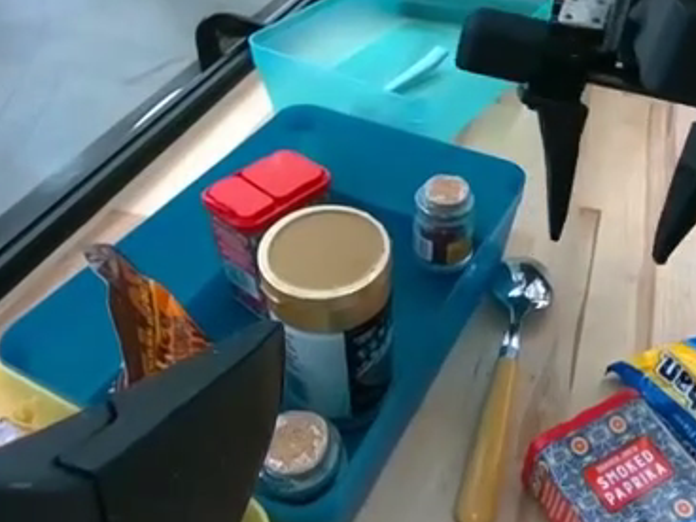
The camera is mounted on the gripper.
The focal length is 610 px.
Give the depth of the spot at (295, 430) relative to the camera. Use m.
0.276 m

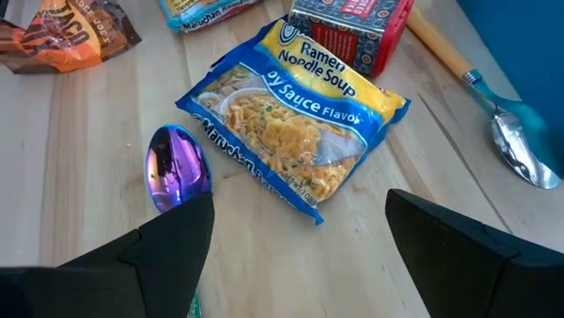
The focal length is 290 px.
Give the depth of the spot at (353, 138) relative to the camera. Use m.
0.177 m

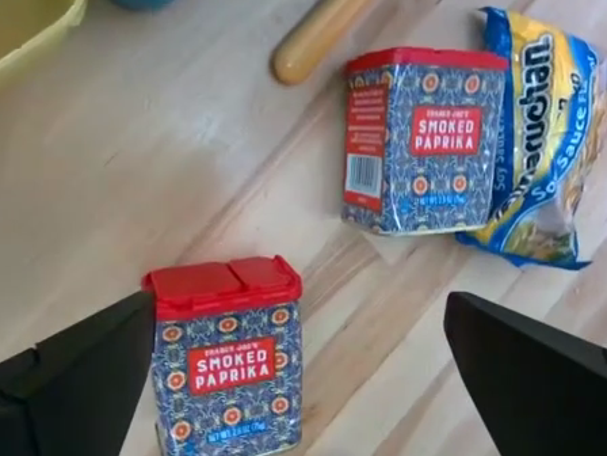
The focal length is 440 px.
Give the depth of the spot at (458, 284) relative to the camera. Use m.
0.289 m

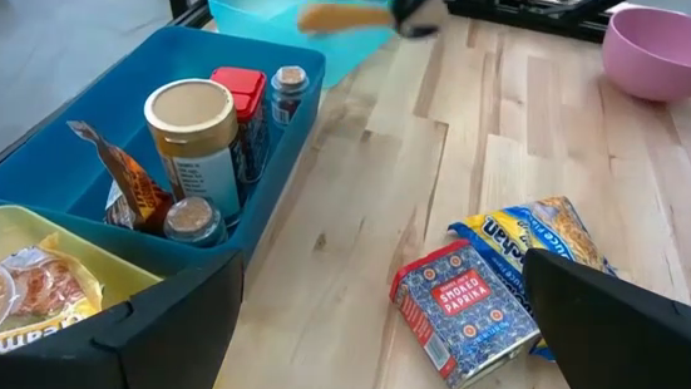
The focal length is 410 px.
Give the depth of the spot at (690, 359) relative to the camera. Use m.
0.060 m

